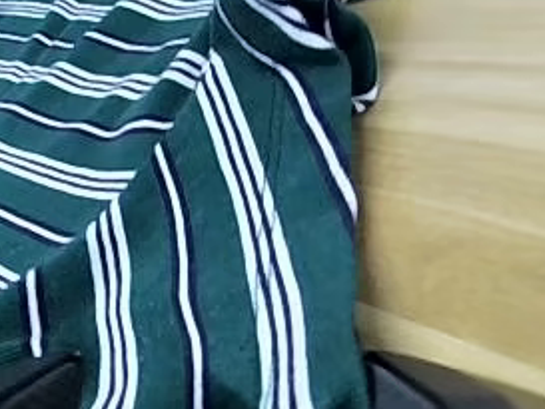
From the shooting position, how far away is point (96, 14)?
0.252m

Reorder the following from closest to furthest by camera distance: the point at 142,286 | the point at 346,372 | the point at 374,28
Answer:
the point at 346,372 < the point at 142,286 < the point at 374,28

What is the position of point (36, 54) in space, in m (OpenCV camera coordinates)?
(-0.097, -0.060, 0.256)

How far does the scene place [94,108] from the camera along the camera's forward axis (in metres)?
0.198

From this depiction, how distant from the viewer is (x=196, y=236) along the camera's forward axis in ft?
0.402

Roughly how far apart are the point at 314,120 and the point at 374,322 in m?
0.046

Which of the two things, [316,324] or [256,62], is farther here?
[256,62]

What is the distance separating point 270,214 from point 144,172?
0.125 ft

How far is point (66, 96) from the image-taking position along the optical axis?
213 mm

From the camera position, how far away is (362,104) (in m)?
0.140

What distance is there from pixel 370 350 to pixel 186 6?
14.8cm

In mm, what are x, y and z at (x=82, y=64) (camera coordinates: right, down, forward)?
(-67, -48, 221)

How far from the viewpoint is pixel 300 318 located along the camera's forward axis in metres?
0.102

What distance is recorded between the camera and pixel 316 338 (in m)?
0.099

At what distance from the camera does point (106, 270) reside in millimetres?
129

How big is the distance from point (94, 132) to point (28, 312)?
0.074 m

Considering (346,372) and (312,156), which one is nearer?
(346,372)

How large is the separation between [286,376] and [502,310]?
0.115 ft

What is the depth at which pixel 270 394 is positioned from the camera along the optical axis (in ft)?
0.313

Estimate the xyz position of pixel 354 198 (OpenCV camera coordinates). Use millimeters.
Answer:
(15, -1, 118)

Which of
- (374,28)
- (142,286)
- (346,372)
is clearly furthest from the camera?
(374,28)
